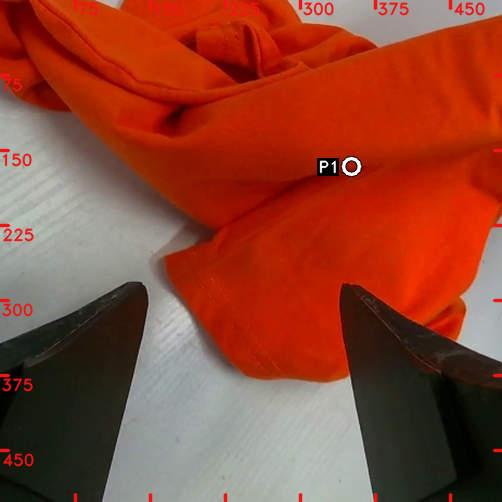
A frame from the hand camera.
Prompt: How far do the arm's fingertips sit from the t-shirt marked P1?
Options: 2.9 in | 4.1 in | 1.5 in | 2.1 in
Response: 2.9 in

